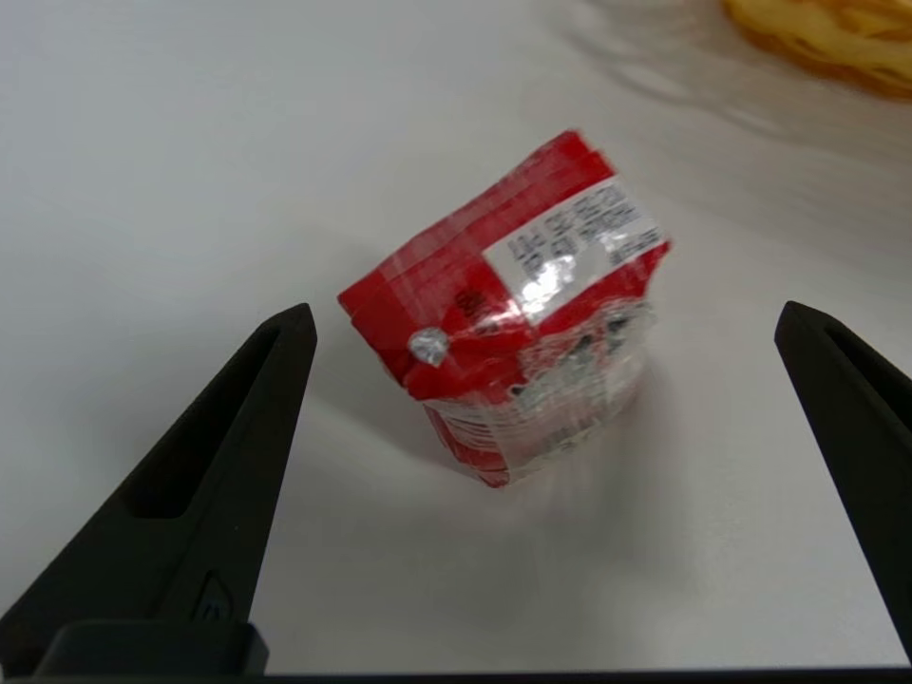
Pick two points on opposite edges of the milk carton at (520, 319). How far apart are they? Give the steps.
Physical size: about 4.6 cm
Endpoints: (415, 400), (652, 219)
Size in pixels = sqrt((652 - 415)^2 + (400 - 219)^2) = 298 px
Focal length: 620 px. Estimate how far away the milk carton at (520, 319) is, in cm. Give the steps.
Distance = focal length * physical size / size in pixels = 620 * 4.6 / 298 = 9.6 cm
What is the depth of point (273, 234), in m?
0.20
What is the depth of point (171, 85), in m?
0.23
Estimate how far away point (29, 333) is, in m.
0.20
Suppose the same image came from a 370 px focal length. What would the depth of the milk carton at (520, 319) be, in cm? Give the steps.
Distance = focal length * physical size / size in pixels = 370 * 4.6 / 298 = 5.7 cm
